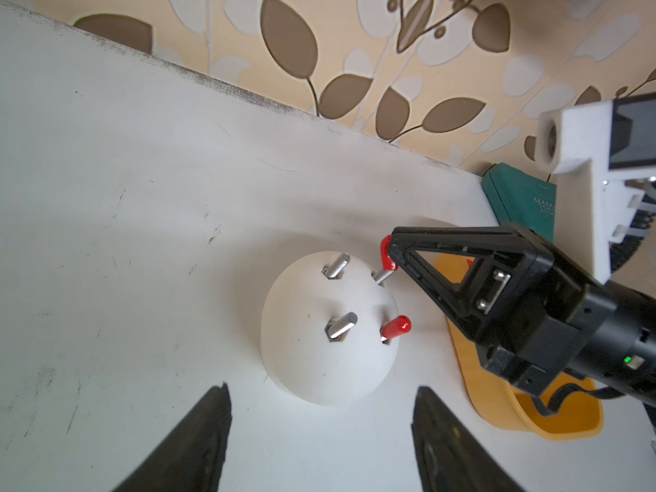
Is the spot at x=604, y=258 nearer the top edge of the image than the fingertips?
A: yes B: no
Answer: A
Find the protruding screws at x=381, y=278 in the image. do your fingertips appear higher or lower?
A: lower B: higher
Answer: A
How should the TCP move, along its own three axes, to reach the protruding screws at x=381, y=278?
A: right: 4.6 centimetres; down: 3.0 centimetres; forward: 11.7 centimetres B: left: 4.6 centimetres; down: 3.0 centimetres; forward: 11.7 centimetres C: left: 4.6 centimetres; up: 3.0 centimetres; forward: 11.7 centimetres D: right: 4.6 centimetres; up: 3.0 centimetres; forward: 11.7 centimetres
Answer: A
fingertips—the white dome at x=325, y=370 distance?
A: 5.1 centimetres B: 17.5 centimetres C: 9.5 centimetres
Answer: C
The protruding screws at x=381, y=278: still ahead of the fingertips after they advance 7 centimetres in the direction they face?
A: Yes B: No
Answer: A
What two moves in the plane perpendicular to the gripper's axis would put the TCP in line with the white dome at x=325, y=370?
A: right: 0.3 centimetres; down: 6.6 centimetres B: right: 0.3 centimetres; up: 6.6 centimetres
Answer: A
